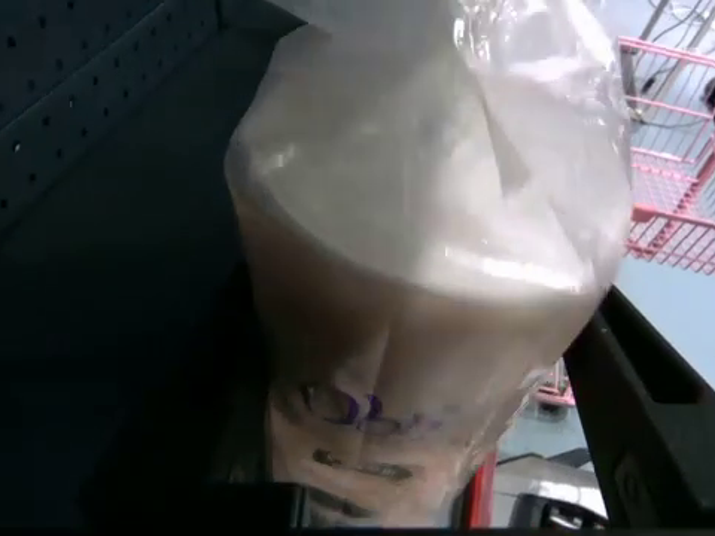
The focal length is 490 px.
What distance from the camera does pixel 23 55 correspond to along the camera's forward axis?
0.916 ft

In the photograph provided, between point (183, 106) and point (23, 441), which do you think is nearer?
point (23, 441)

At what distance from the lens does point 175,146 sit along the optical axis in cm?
35.3

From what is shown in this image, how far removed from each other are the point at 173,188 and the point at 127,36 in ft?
0.39

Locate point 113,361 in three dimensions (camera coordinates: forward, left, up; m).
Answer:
(0.257, 0.125, -0.048)

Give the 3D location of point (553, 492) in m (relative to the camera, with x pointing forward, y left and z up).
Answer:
(0.964, -0.401, -0.458)

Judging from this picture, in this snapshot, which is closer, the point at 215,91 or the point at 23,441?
the point at 23,441

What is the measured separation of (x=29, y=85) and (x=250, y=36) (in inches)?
8.17

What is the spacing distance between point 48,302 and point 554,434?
1.20m

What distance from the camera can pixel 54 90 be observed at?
0.30 metres

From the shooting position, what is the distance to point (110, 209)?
0.32 metres

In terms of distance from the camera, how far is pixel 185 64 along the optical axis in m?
0.41

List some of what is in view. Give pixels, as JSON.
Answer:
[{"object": "pink cart", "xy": [691, 149]}]

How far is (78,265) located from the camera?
11.37 inches

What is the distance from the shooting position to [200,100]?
38.3 centimetres

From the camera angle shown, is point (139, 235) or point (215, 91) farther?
point (215, 91)

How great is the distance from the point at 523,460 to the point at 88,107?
3.292ft

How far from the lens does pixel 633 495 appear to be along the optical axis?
0.276ft
